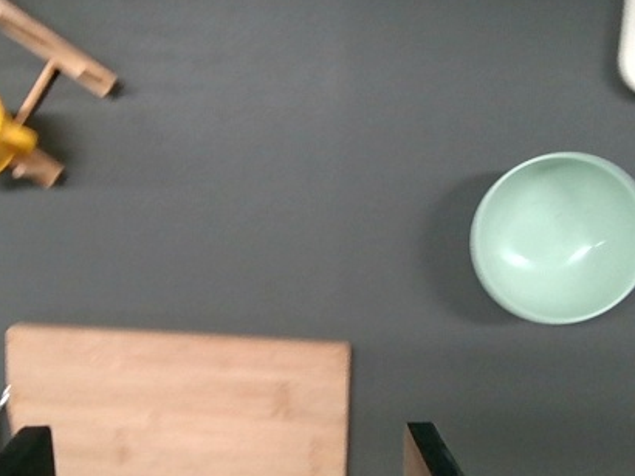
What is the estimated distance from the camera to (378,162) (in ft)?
1.792

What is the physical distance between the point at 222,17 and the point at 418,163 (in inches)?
8.77

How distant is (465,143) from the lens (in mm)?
541

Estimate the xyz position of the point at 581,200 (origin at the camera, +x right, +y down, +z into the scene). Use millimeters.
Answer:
(220, -31, 520)

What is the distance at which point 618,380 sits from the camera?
55.0cm

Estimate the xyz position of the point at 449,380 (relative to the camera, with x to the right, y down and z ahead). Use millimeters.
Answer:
(119, 130, 557)

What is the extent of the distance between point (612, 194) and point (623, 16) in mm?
157

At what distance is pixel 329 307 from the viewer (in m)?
0.558

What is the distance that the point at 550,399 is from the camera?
0.554m

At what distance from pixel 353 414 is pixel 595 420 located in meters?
0.214

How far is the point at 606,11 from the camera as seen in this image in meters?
0.527

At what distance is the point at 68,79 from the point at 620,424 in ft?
1.955

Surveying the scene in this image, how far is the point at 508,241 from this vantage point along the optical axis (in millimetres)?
537

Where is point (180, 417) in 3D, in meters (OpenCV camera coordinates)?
(-0.130, 0.170, 0.559)

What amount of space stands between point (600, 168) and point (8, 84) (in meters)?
0.535

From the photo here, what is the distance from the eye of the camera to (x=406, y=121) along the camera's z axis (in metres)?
0.542

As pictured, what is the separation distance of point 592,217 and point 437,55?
191mm

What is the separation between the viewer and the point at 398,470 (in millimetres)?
566
